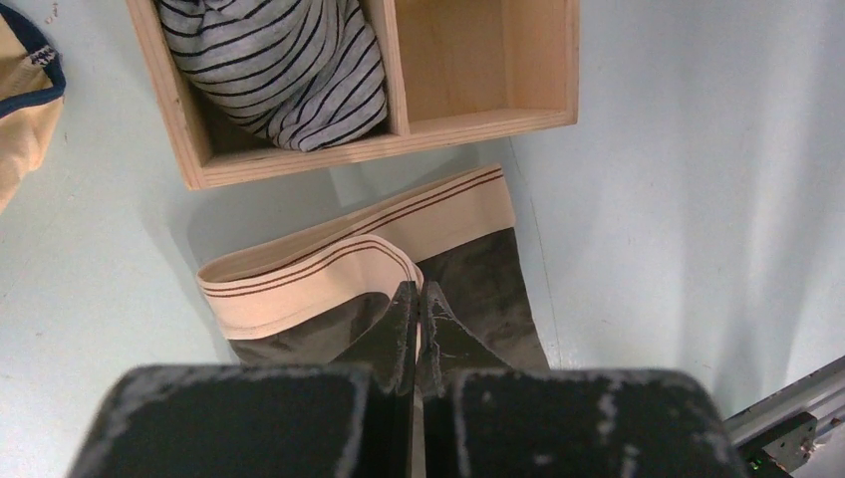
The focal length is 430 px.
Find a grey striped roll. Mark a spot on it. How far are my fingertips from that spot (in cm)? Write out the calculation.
Where the fingertips would meet: pixel (420, 294), depth ≈ 14.9 cm
Grey striped roll: pixel (280, 57), depth ≈ 13.8 cm
Ahead = object depth − fingertip depth = 13.8 − 14.9 = -1.1 cm
Right of the fingertips ≈ -4.5 cm
Down from the fingertips ≈ -7.8 cm
Straight-line distance = √(ahead² + right² + down²) = √((-1.1)² + (-4.5)² + (-7.8)²) = 9.1 cm
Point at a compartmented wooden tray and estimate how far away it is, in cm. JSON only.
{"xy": [479, 55], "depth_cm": 21.7}
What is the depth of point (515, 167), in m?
0.247
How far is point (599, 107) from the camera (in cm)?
25.3
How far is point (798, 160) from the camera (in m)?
0.329
